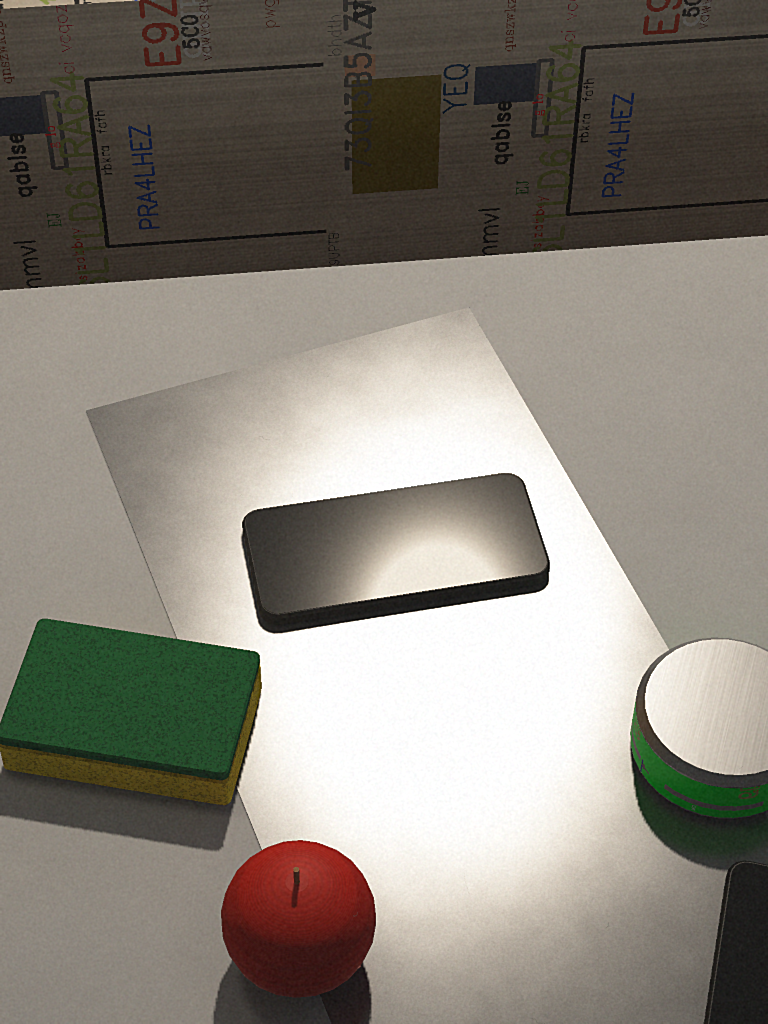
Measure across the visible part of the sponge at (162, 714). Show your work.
True span ≈ 11.3 cm
Edges: (12, 690), (249, 729)
Apparent span = sqrt((249 - 12)^2 + (729 - 690)^2) = 240 px
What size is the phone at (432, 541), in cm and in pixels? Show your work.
True span ≈ 15.0 cm
Edges: (250, 569), (537, 525)
Apparent span = sqrt((537 - 250)^2 + (569 - 525)^2) = 290 px
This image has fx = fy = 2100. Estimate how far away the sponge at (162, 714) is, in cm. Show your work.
Depth = focal length * true span / apparent span = 2100 * 11.3 / 240 = 98.9 cm
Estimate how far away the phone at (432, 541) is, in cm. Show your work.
Depth = focal length * true span / apparent span = 2100 * 15.0 / 290 = 108.6 cm
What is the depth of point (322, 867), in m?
0.897
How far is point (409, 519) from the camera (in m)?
1.090
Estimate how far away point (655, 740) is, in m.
0.972
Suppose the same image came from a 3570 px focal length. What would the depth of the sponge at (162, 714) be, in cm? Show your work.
Depth = focal length * true span / apparent span = 3570 * 11.3 / 240 = 168.1 cm
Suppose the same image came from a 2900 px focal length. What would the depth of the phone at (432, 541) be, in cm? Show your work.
Depth = focal length * true span / apparent span = 2900 * 15.0 / 290 = 150.0 cm
